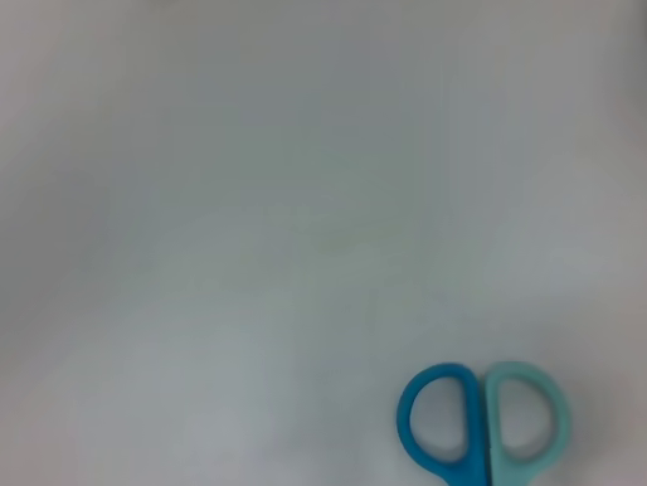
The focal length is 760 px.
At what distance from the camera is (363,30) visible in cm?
27.1

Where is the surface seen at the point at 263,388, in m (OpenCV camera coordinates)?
(-0.019, 0.047, 0.243)

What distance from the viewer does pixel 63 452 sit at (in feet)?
0.798

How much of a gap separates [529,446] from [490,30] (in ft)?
0.459

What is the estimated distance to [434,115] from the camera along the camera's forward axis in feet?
0.857

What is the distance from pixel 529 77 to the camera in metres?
0.262

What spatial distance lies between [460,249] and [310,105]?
72 millimetres

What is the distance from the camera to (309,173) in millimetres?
260

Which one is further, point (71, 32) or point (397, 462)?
point (71, 32)

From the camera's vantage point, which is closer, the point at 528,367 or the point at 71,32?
the point at 528,367

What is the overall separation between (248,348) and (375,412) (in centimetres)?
4.6

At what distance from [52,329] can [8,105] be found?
8.3 centimetres

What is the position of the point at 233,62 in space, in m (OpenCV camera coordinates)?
(-0.032, -0.063, 0.272)

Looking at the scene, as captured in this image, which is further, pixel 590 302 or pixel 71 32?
pixel 71 32

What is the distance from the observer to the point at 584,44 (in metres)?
0.263

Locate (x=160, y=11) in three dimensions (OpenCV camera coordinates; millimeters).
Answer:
(-58, -83, 278)

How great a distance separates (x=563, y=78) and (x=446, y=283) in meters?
0.081

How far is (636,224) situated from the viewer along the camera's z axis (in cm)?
24.7

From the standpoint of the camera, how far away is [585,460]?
23.1 centimetres

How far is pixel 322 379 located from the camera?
0.242 meters
